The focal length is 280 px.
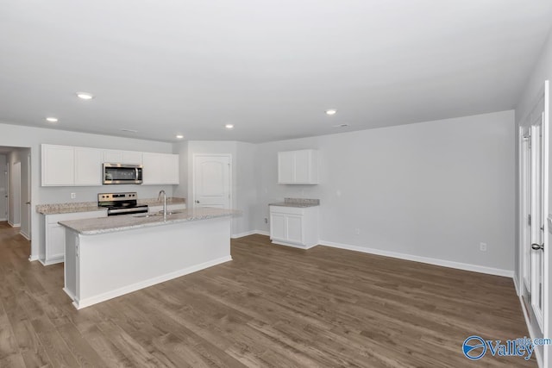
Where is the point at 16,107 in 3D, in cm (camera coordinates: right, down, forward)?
(-330, -98, 351)

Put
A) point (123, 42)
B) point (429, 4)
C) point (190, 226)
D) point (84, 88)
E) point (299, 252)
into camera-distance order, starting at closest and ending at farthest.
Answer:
point (429, 4) → point (123, 42) → point (84, 88) → point (190, 226) → point (299, 252)

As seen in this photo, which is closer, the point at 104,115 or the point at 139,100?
the point at 139,100

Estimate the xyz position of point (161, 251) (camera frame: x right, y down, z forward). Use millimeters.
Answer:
(-1634, 962, 3945)

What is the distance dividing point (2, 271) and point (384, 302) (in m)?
5.52

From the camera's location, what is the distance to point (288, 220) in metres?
5.87

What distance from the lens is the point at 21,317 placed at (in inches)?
113

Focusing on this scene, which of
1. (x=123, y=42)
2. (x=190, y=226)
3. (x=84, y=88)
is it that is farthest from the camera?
(x=190, y=226)

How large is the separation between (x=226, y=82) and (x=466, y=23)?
75.2 inches

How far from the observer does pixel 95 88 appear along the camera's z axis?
281 cm

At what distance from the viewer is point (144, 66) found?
7.49ft

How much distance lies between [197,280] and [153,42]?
312cm

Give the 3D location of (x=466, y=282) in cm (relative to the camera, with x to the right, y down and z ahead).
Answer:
(261, 135, 379)

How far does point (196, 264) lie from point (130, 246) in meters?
1.09

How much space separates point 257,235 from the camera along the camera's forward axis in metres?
6.85

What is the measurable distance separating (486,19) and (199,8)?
1.68m

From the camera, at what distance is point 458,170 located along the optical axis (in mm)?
4320

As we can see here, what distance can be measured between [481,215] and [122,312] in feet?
16.3

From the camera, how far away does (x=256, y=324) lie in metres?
2.74

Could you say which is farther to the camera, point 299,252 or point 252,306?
point 299,252

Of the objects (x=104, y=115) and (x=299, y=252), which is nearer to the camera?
(x=104, y=115)

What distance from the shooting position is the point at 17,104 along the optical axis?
3393mm

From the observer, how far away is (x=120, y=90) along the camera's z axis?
2.90 m
